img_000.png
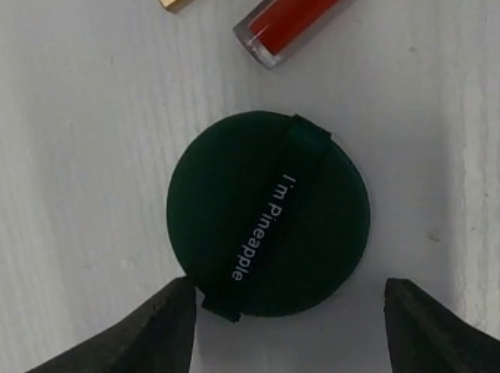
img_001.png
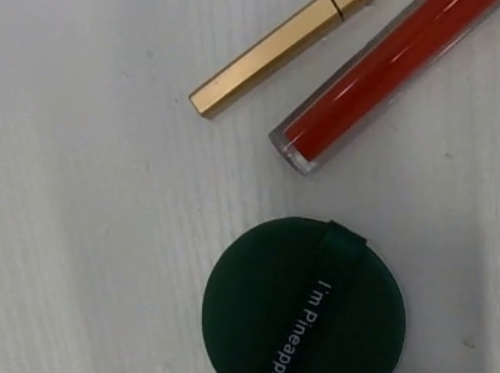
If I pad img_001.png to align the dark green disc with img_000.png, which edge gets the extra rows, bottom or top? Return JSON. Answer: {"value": "bottom"}
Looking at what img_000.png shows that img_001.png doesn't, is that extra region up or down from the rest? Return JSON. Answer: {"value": "down"}
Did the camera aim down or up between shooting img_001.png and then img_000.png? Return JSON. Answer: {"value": "down"}
